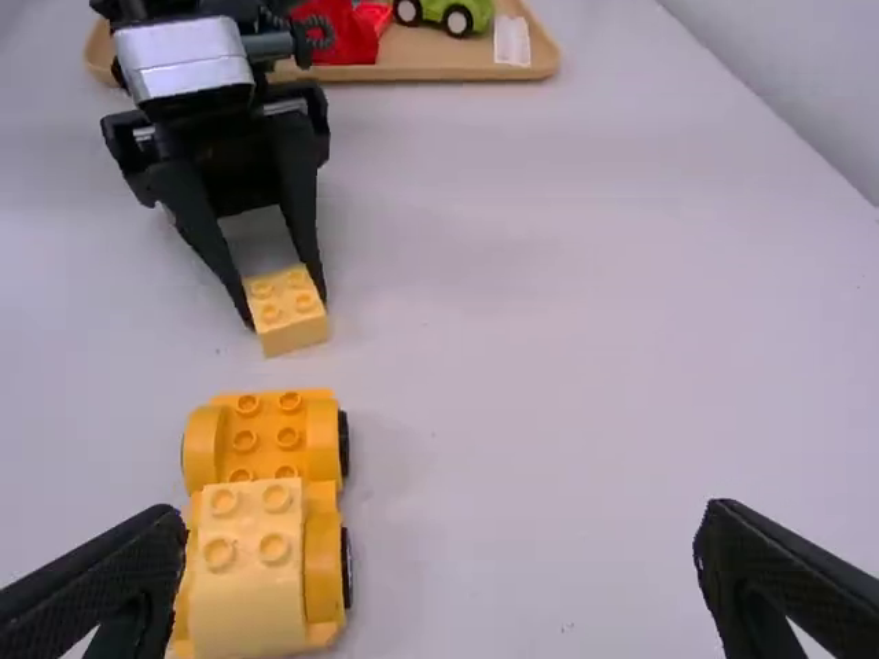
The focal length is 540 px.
> Camera stays still; the yellow block at column 284, row 302 moves. Right or left to be horizontally centred?
A. right
B. left
A. right
> To reach the yellow block at column 284, row 302, does the green toy car need to go left or right, judging by the image?
A. left
B. right
A. left
> Which direction, right or left, would a robot push the yellow block at column 284, row 302 to get it to the small white label?
A. right
B. left
A. right
> Is the yellow block at column 284, row 302 narrow enough for the jaws at an opening of 10 mm?
A. No
B. Yes
A. No
> If the yellow block at column 284, row 302 were pushed to the green toy car, would it move closer to the viewer or farther from the viewer?
A. farther
B. closer
A. farther
> Relative to the tray at column 414, row 54, how far left/right, up/down and forward/back is the yellow block at column 284, row 302, using the camera's directions?
A. left: 50 mm, up: 229 mm, back: 211 mm
B. left: 50 mm, down: 229 mm, back: 211 mm
C. right: 50 mm, up: 229 mm, back: 211 mm
D. right: 50 mm, down: 229 mm, back: 211 mm
B. left: 50 mm, down: 229 mm, back: 211 mm
> Which is it for the yellow block at column 284, row 302 to reach the small white label: farther from the camera, or closer to it?
A. farther
B. closer
A. farther
